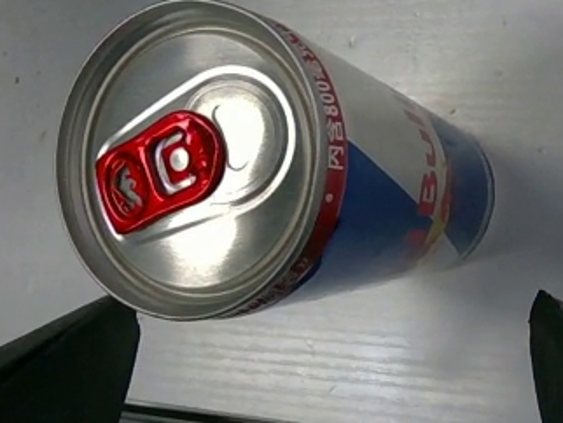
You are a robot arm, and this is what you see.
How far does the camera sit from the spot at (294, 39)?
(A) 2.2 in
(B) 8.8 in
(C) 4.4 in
C
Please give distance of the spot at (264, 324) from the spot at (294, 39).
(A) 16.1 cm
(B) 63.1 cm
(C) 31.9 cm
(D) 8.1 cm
A
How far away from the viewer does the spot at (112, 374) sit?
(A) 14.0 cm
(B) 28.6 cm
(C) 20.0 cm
A
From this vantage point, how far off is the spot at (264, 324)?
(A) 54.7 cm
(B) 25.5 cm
B
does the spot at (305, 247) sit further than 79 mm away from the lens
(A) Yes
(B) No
A
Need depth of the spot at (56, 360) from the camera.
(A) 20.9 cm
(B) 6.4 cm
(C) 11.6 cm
C
